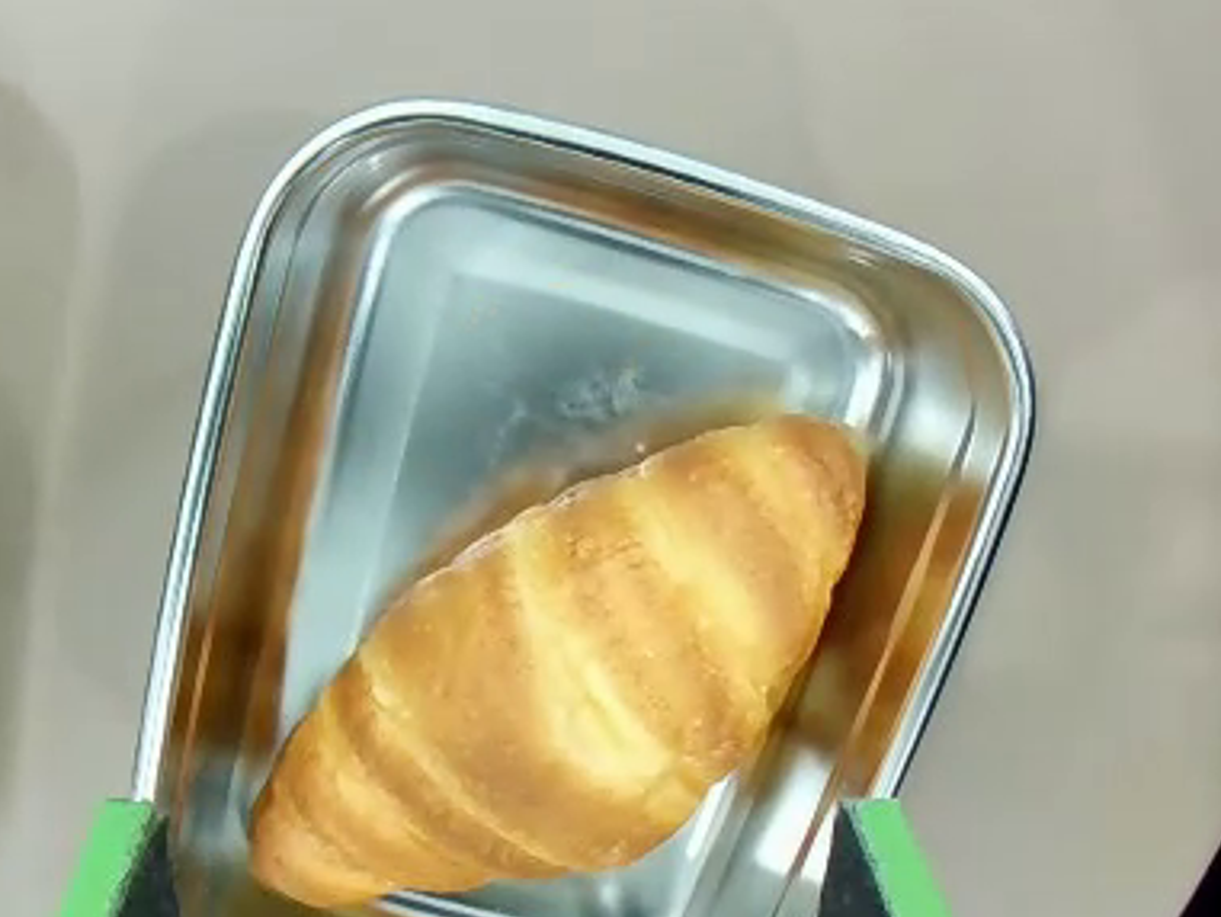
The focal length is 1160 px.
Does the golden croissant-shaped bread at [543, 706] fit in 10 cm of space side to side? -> Yes.
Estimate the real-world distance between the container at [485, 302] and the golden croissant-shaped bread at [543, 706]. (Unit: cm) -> 7.9 cm.
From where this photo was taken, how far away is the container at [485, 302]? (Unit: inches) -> 8.8 in.
